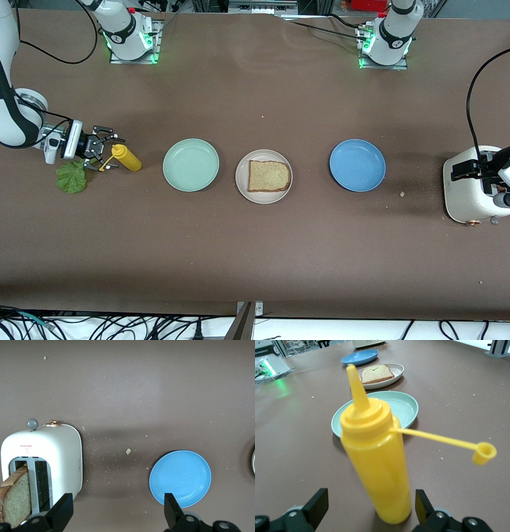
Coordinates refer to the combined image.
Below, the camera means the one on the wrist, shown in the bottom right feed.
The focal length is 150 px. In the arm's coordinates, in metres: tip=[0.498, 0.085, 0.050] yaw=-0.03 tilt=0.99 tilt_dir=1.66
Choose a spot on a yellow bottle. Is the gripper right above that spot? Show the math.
Yellow bottle: pixel (376, 468)
Where the gripper would land: (373, 492)
Gap right in the image: about 0.017 m
Gap up in the image: about -0.014 m (as if seen from straight overhead; perspective puts the point's pixel above the landing spot)
Image right, in the arm's axes = (cos(yaw), sin(yaw)) = (cos(-0.03), sin(-0.03)) = (1.000, -0.030)
Image up, in the arm's axes = (-sin(yaw), cos(yaw)) = (0.030, 1.000)
Move = gap right * image right + gap up * image up = 0.017 * (1.000, -0.030) + (-0.014) * (0.030, 1.000) = (0.017, -0.015) m
New position = tip + move = (0.498, 0.085) + (0.017, -0.015) = (0.515, 0.070) m
Length of the move = sqrt(0.017^2 + (-0.015)^2) = 0.023 m
Lined up (within 0.02 m)? 0.023 >= 0.02, so no
